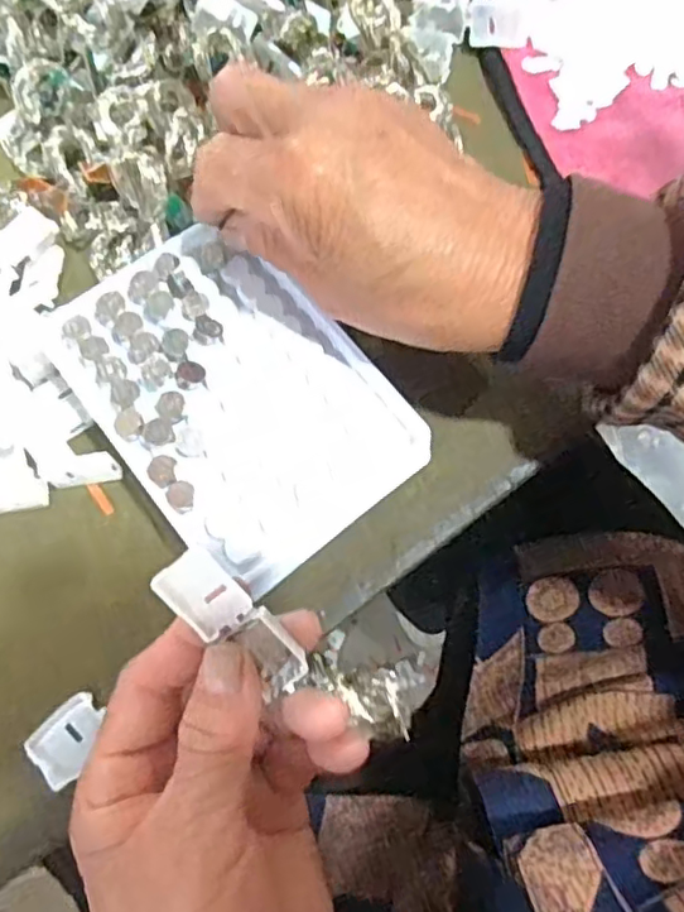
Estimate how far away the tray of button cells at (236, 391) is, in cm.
27.9
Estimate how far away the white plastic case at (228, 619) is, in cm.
23.3
